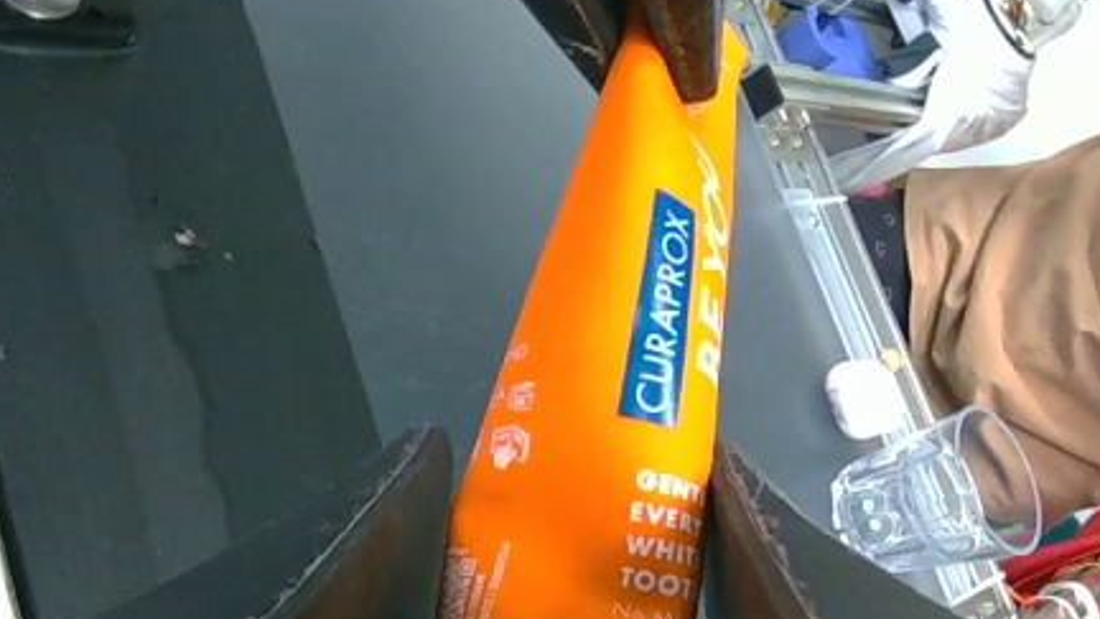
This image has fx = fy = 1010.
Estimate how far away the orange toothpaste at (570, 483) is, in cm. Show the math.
Actual span ≈ 3.1 cm
Opposite edges: (468, 464), (701, 509)
Apparent span = √((701 - 468)² + (509 - 464)²) = 237 px
Depth = focal length · actual span / apparent span = 1010 · 3.1 / 237 = 13.2 cm
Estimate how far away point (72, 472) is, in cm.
31.3
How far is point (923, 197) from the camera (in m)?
1.022
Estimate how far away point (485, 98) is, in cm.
51.5
